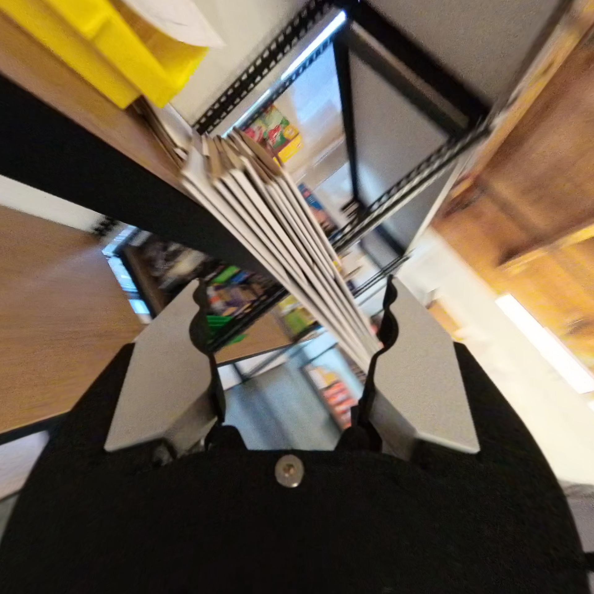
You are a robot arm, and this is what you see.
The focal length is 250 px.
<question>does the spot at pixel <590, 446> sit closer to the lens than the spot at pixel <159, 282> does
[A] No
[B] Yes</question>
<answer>A</answer>
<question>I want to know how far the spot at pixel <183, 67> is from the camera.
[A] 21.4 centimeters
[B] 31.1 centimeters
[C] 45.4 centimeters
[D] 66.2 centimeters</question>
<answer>A</answer>
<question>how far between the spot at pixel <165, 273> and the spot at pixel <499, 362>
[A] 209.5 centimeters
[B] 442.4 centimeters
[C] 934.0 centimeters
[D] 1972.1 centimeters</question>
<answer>B</answer>
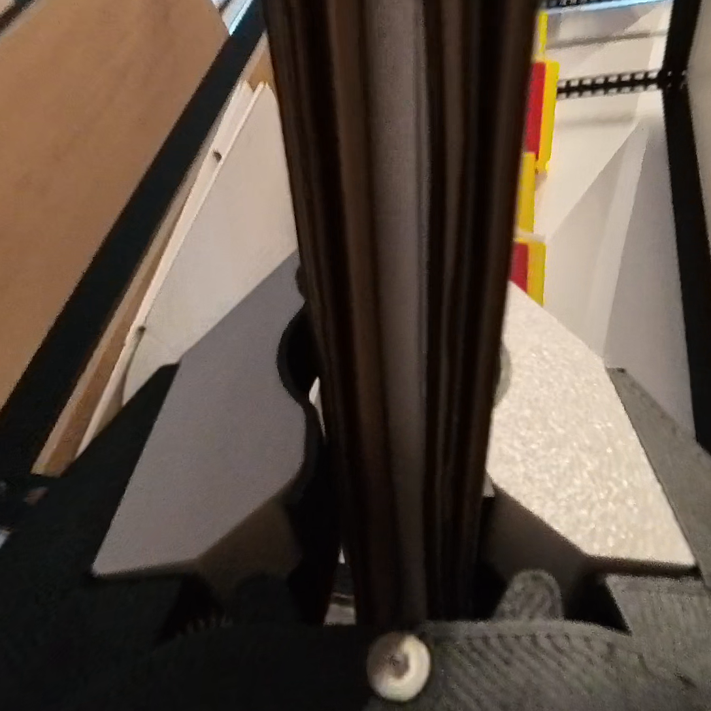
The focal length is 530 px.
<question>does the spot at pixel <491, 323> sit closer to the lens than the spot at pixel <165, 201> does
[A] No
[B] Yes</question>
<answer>B</answer>
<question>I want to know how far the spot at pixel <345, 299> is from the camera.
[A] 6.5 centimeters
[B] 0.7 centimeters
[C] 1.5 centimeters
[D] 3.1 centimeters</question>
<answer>A</answer>
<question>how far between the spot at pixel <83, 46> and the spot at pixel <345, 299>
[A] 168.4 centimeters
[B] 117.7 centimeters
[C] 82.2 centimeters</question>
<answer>B</answer>
